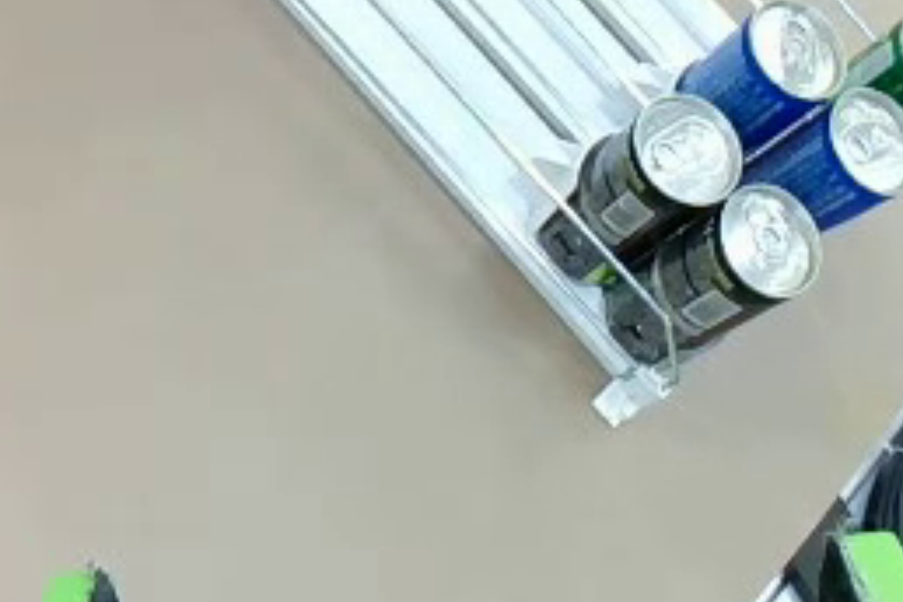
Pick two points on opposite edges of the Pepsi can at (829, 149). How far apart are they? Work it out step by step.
Physical size ~ 4.8 cm
Edge pixels: (806, 119), (869, 203)
Apparent size = sqrt((869 - 806)**2 + (203 - 119)**2) = 105 px
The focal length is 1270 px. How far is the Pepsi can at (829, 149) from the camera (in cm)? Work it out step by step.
Distance = focal length * physical size / apparent size = 1270 * 4.8 / 105 = 58.1 cm
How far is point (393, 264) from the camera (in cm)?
61.2
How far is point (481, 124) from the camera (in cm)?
64.4
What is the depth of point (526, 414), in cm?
60.7
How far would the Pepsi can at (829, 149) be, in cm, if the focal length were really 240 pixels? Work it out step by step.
Distance = focal length * physical size / apparent size = 240 * 4.8 / 105 = 11.0 cm
